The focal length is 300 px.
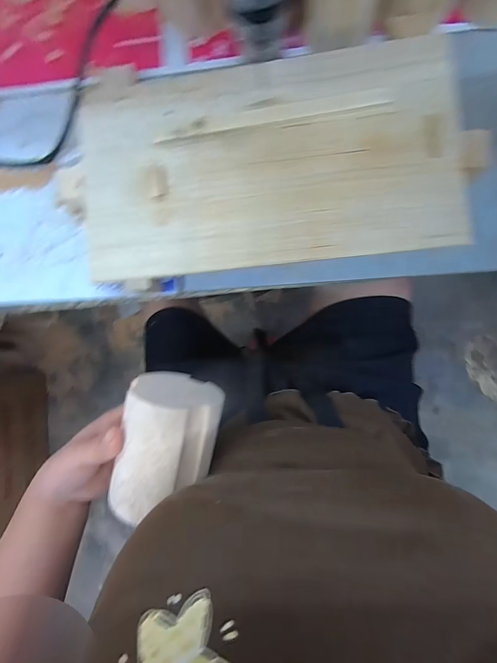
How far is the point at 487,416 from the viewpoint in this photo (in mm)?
939

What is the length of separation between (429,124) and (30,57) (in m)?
0.481

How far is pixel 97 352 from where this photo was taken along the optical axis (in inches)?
42.34

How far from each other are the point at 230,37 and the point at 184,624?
0.525 m

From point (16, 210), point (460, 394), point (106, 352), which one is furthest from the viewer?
point (106, 352)

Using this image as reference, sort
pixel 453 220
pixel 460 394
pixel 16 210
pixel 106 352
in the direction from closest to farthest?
1. pixel 453 220
2. pixel 16 210
3. pixel 460 394
4. pixel 106 352

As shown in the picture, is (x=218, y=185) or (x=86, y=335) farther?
(x=86, y=335)

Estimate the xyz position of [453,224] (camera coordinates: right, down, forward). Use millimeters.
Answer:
(196, -102, 284)

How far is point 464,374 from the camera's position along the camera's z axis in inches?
37.34

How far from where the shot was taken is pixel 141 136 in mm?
314

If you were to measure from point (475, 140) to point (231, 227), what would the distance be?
24.9 cm

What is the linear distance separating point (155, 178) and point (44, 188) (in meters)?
0.163

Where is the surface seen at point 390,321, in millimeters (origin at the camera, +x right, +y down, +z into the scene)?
(195, -14, 410)

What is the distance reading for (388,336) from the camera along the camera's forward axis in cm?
40.8

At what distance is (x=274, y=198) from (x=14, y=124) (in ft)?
1.125

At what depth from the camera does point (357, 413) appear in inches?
13.47

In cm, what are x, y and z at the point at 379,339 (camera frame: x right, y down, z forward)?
(17.9, 1.0, 40.4)

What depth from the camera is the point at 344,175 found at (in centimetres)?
29.8

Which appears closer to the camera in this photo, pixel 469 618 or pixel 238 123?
pixel 469 618

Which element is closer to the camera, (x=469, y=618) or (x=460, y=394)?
(x=469, y=618)

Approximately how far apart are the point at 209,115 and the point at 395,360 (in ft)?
1.234

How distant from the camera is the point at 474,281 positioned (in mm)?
917

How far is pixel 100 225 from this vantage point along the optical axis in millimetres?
318
